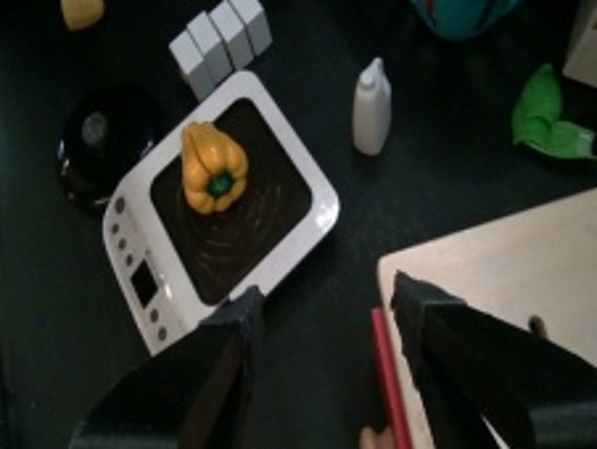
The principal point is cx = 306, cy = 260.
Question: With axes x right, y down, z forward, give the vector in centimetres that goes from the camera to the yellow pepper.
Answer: (-7.2, -5.4, 31.7)

